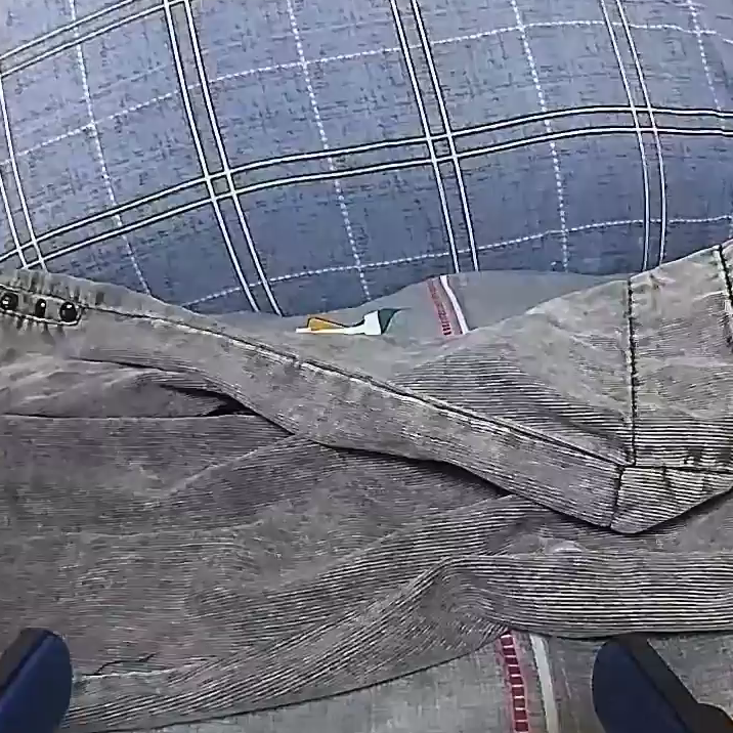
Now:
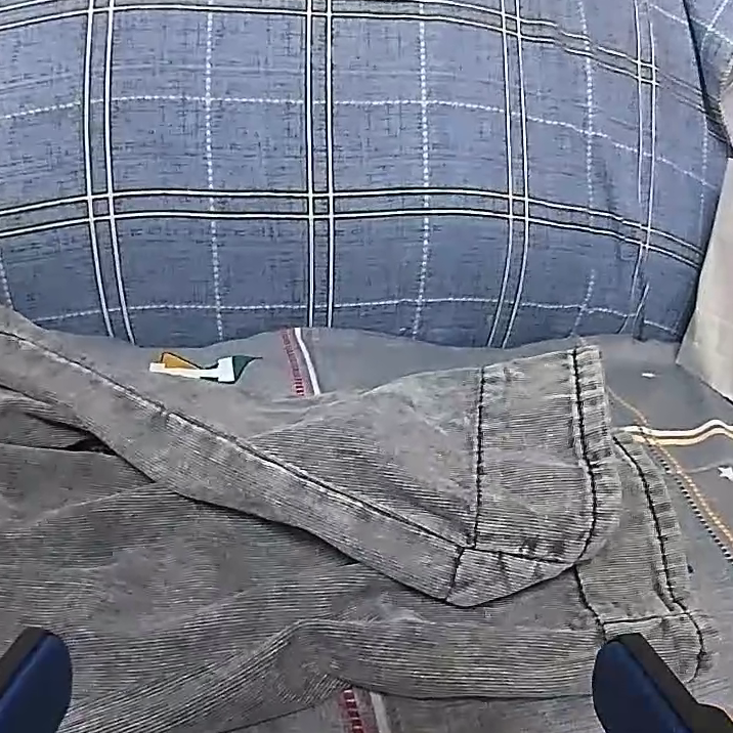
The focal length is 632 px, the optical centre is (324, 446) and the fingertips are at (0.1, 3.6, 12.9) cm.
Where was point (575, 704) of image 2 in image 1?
out of view
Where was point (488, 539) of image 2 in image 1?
[649, 453]
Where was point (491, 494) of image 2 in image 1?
[648, 404]
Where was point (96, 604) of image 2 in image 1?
[235, 562]
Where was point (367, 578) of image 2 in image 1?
[522, 510]
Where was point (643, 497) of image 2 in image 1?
out of view
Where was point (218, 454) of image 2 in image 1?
[353, 395]
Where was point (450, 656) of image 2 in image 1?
[615, 587]
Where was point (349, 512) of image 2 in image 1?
[495, 439]
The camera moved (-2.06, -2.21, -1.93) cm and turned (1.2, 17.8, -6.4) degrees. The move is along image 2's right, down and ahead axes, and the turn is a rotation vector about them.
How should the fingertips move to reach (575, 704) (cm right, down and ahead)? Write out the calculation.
Same point in image 1: out of view, so can't triangulate
Depth by eye ~ 24.5 cm
Right of the camera ~ 11.0 cm
Down from the camera ~ 11.3 cm
From the fingertips = (right, down, depth) - fingertips = (11.0, 11.3, 24.5) - (0.1, 3.6, 12.9) = (10.9, 7.7, 11.6) cm
Between the fingers? no
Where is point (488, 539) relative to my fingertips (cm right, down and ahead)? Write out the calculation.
Same point in image 1: (649, 453)
Lens distortion: too large to triangulate
Depth by eye ~ 26.1 cm
Right of the camera ~ 7.0 cm
Down from the camera ~ 3.9 cm
From the fingertips = (right, down, depth) - fingertips = (7.0, 3.9, 26.1) - (0.1, 3.6, 12.9) = (6.9, 0.3, 13.2) cm
Between the fingers? no
